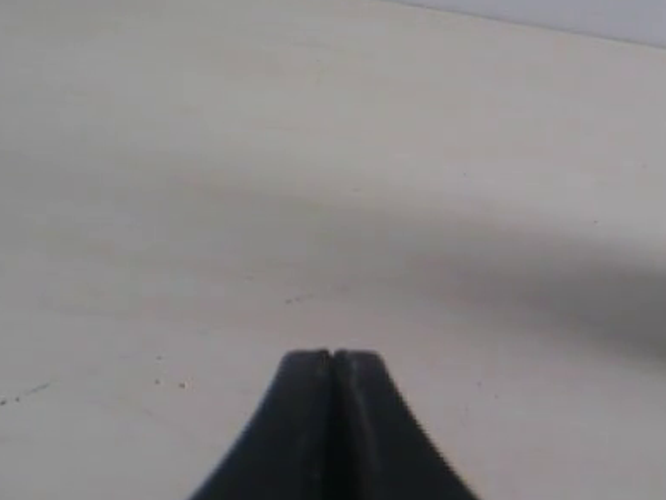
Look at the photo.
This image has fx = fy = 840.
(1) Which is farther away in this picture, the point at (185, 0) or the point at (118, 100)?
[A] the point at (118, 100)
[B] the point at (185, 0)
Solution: B
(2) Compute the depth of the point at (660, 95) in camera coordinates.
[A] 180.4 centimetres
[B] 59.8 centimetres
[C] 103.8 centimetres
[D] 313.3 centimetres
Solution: B
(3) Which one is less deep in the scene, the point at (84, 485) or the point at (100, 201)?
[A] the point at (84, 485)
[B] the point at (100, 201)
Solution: A
